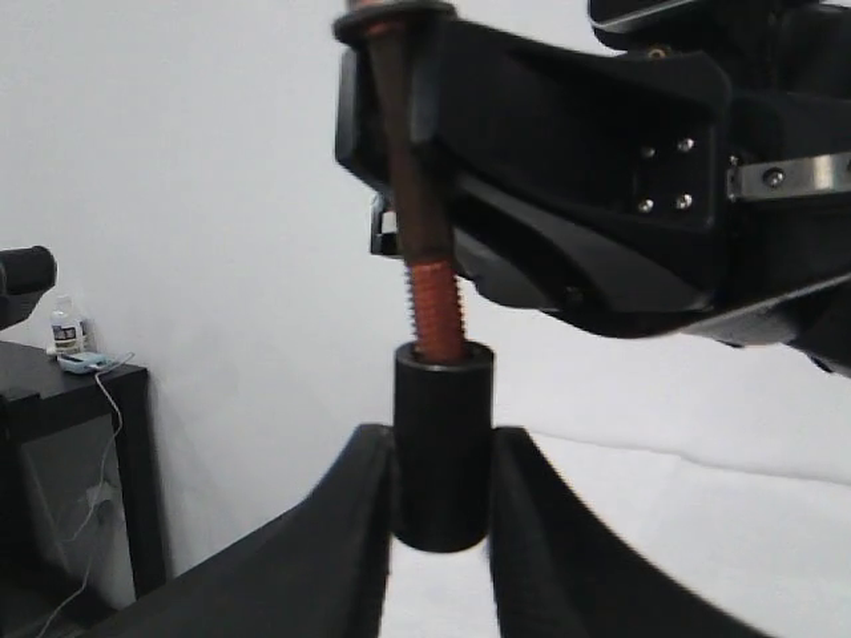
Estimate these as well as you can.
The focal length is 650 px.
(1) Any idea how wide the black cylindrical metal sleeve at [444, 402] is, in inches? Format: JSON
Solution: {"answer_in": 0.6}
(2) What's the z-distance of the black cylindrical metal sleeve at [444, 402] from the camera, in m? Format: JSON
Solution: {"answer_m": 0.105}
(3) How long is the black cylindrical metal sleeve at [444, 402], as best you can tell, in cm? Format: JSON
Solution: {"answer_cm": 3.1}
